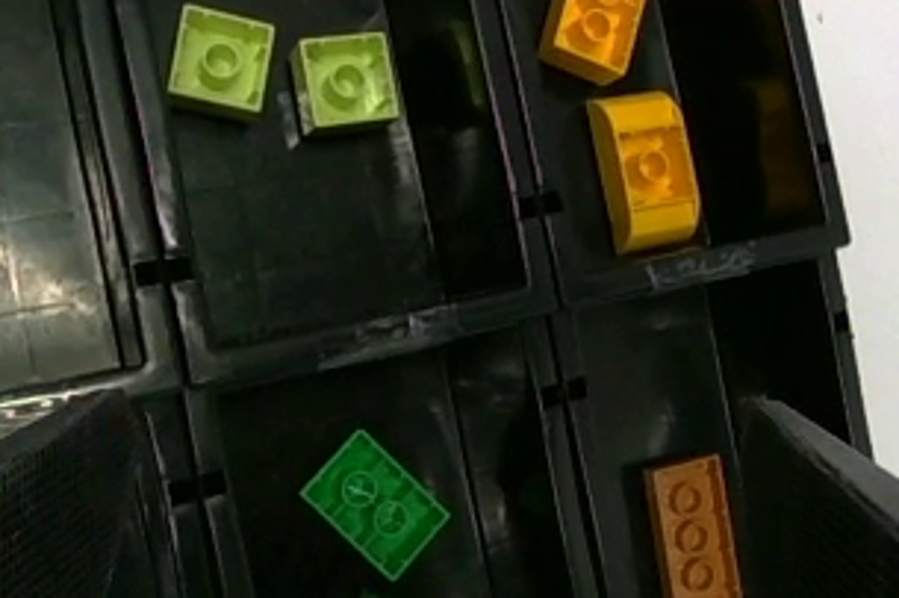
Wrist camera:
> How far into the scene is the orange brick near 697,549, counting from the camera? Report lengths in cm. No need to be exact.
About 47 centimetres.
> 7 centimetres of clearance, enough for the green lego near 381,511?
Yes.
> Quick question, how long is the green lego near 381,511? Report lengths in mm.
About 46 millimetres.
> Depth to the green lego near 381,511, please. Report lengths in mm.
About 407 millimetres.
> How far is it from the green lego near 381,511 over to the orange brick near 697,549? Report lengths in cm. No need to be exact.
About 14 centimetres.
